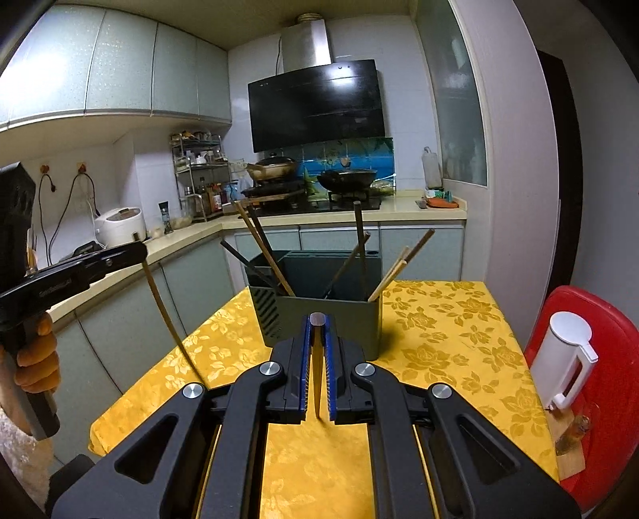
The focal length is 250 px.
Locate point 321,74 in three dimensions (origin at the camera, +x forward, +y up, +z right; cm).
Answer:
(118.2, 114.6, 2.6)

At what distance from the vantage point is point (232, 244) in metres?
1.26

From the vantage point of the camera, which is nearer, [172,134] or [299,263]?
[299,263]

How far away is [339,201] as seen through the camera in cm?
131.7

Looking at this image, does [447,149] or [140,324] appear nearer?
[140,324]

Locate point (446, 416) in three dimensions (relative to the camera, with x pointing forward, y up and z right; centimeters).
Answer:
(5.0, -4.2, 3.5)

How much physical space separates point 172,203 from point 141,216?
1.067 feet

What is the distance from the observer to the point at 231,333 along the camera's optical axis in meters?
0.48

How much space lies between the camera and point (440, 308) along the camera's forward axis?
1.561ft

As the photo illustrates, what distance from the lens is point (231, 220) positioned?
1247mm

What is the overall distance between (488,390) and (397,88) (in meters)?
1.63

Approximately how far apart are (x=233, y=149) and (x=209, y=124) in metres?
0.29

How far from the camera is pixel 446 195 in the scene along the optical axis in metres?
1.04

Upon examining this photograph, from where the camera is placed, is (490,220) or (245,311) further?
(490,220)

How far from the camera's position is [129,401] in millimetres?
282

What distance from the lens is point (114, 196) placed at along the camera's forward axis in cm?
106.2

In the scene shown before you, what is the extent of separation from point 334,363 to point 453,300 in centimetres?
52.0
